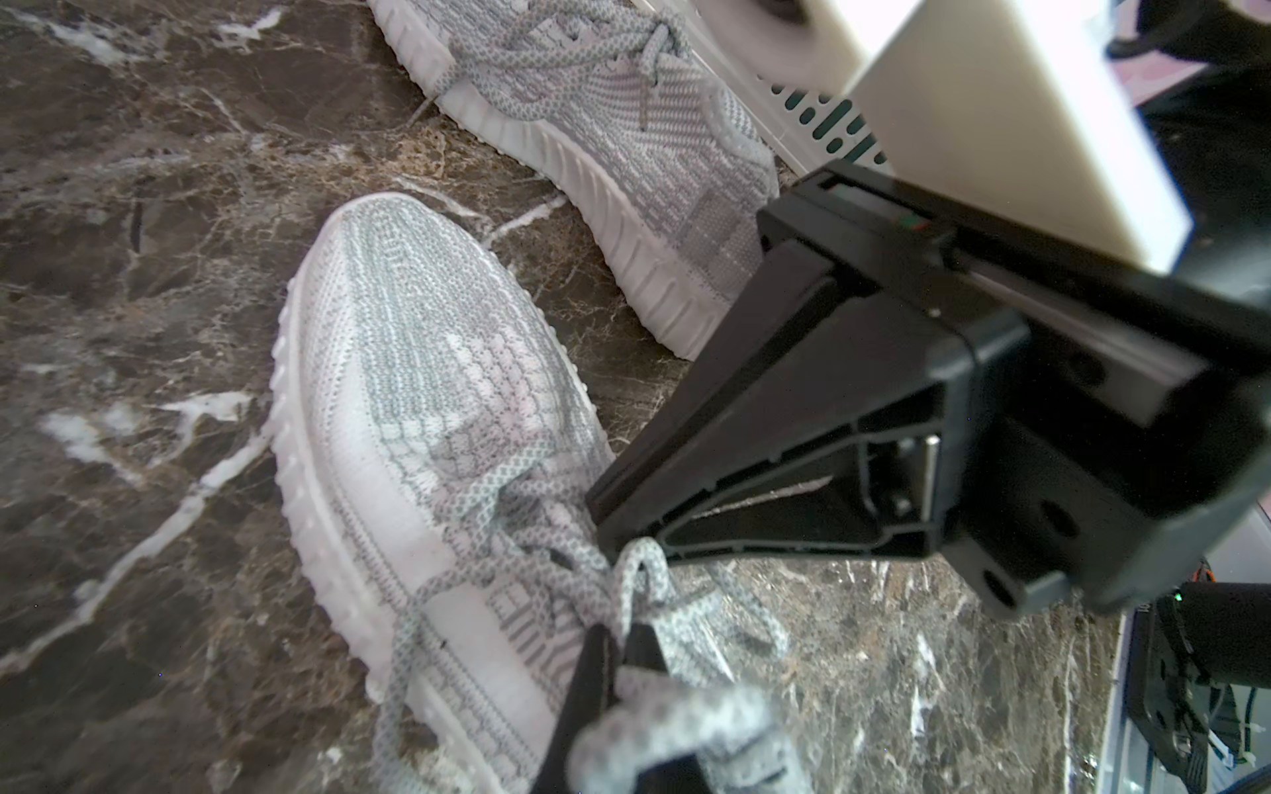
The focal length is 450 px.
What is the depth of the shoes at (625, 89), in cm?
17.2
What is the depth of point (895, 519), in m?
0.10
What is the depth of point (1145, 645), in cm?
30.4
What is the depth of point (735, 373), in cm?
9.8
